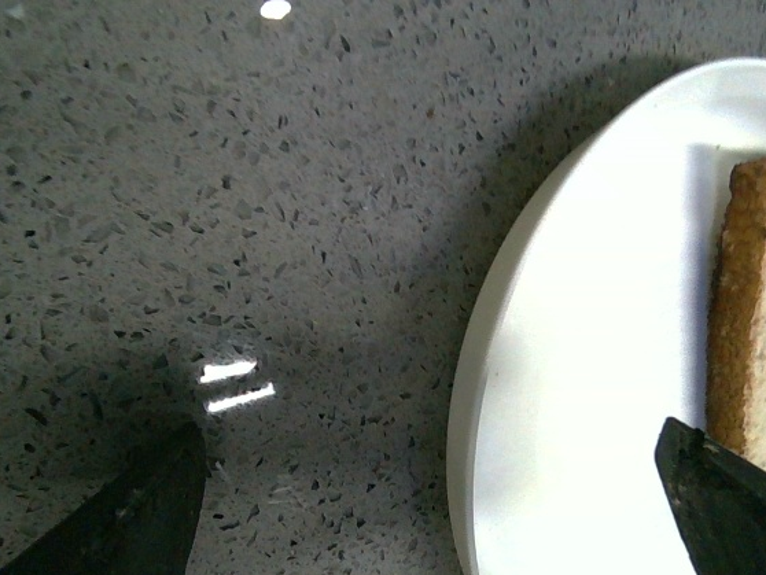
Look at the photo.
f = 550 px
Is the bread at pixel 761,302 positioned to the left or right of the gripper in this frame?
Right.
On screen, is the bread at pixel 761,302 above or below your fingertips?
Above.
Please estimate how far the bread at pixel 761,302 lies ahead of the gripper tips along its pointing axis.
5.6 centimeters.
